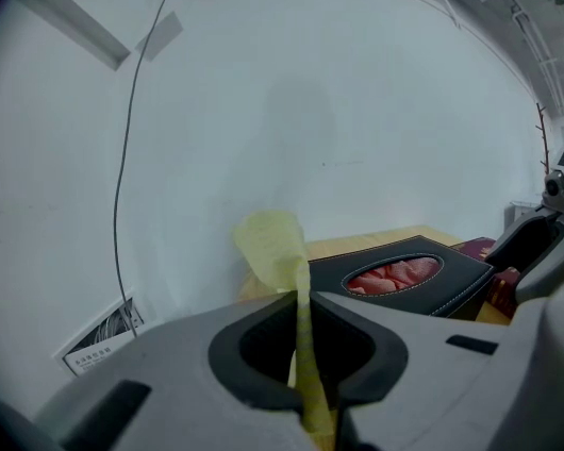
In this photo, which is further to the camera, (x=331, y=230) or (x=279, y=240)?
(x=331, y=230)

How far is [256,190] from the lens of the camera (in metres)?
0.45

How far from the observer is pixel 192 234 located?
1.565 ft

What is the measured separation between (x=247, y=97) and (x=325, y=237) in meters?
0.49

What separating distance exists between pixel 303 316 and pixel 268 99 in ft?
1.73

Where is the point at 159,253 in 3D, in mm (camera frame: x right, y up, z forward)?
(-418, -100, 486)

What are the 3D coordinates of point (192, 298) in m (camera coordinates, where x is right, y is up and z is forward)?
(-0.324, -0.262, 0.525)

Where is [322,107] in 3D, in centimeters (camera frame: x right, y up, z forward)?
(11.6, 35.3, 39.9)

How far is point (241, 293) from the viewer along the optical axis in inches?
11.53

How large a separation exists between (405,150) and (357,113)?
216 millimetres

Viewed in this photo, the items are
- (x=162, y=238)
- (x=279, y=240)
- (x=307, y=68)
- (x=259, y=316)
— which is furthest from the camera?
(x=162, y=238)

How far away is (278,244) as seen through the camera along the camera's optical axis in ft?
0.39

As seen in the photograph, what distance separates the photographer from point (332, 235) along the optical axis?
48.4 centimetres

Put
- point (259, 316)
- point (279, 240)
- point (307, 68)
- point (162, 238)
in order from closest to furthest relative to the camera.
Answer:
point (259, 316), point (279, 240), point (307, 68), point (162, 238)

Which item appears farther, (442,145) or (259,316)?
(442,145)

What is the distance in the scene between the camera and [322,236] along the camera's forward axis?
485 millimetres

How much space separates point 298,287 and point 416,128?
67.5 cm

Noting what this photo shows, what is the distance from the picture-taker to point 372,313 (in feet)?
0.22

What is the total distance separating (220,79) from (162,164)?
32.1 cm

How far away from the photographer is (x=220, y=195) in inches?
17.86

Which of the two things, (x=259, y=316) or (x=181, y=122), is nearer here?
(x=259, y=316)

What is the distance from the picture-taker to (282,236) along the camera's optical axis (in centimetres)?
12.1

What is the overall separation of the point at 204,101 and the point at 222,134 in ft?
0.43
